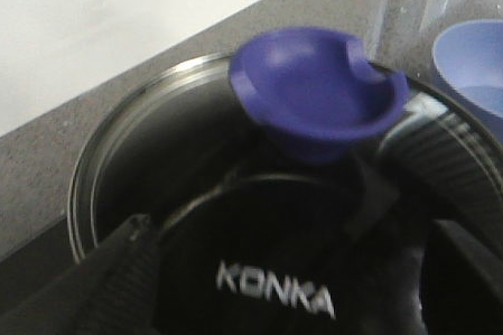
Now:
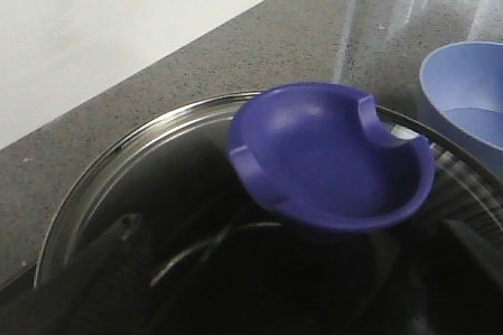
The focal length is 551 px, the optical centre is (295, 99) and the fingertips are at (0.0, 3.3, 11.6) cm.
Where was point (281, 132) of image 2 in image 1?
[278, 66]
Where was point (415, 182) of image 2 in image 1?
[391, 106]
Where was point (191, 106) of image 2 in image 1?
[208, 58]
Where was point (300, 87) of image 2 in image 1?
[297, 32]
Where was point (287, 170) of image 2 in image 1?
[281, 97]
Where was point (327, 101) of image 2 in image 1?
[320, 43]
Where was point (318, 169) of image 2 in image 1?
[309, 99]
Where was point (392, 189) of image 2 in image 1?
[372, 114]
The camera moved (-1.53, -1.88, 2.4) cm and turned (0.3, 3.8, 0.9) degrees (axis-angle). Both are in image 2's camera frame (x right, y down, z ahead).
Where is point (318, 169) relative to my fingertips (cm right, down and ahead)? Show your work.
Match in image 1: (309, 99)
Lens distortion: small
With the camera's turn undone = (309, 99) rotated by (-0.3, -3.8, -0.9) degrees = (272, 102)
Disparity in y = 102 - 169 = -67 px
Pixels from centre = 102 - 99 = 3 px
Depth = (focal length * move down - pixels from centre * move ahead) / disparity = (551 * (-1.88) - 3 * 2.4) / (-67) = (-1035.88 - 7.2) / (-67) = -1043.08 / (-67) = 15.6 cm
Right of the camera = (x - centre x) * depth / focal length = (318 - 295) * 15.6 / 551 = 0.7 cm
Down from the camera = (y - centre y) * depth / focal length = (169 - 99) * 15.6 / 551 = 2.0 cm
Offset = (right, down, depth) - fingertips = (0.7, 2.0, 15.6) - (0.0, 3.3, 11.6) = (0.7, -1.3, 4.0) cm
Between the fingers? no
